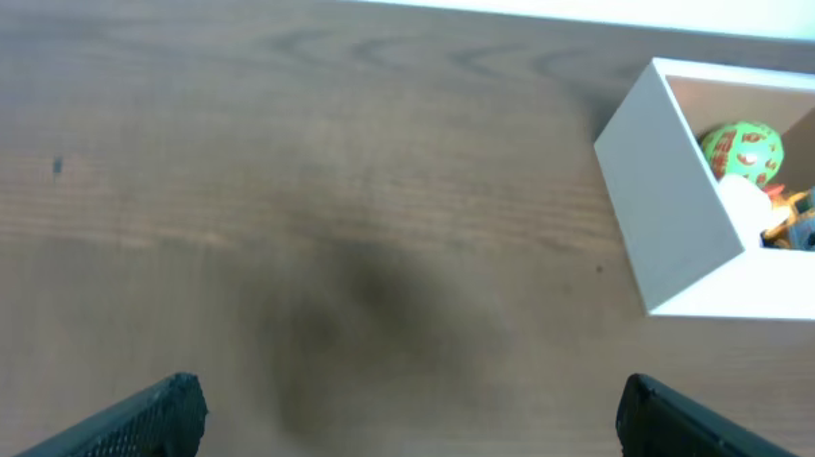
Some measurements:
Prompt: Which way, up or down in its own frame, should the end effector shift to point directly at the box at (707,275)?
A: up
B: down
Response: B

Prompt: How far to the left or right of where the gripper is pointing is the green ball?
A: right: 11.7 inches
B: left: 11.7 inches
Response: A

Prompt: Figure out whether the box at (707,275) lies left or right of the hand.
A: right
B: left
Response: A

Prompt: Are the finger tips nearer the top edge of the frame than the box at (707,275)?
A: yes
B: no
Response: B

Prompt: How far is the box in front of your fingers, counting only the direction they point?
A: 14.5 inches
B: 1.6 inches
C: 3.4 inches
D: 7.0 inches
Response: D

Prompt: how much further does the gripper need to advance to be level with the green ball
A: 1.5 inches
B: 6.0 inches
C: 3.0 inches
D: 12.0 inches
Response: D

